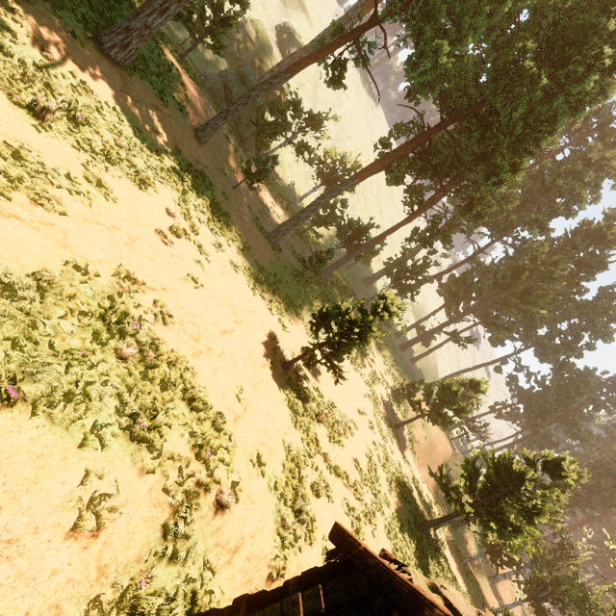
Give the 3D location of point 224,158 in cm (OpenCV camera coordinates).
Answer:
(-583, -1048, 2156)

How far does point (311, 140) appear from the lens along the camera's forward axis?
4641cm

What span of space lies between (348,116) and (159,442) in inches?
2646

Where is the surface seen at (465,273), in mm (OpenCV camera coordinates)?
(19990, -4340, 39125)

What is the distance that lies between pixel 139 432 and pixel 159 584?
269cm

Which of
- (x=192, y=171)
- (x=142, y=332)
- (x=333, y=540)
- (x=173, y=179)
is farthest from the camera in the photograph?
(x=192, y=171)

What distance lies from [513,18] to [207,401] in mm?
26425

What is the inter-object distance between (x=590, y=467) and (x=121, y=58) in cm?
6514

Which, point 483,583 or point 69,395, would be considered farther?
point 483,583

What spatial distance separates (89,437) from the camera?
4.64m

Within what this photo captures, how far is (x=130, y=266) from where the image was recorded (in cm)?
805

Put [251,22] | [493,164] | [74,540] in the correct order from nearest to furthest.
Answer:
[74,540], [493,164], [251,22]

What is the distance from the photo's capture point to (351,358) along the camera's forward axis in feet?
87.5

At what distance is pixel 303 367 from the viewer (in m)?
17.2

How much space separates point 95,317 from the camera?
20.0ft

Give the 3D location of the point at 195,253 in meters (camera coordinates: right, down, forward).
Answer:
(-4.53, -2.19, 12.43)

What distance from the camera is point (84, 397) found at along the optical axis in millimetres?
4906

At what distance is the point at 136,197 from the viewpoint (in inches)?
412

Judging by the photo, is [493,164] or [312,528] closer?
[312,528]

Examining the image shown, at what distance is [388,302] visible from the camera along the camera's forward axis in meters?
12.8

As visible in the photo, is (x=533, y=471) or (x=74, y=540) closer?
(x=74, y=540)

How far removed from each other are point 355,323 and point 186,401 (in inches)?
302

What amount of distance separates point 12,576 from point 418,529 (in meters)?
19.7
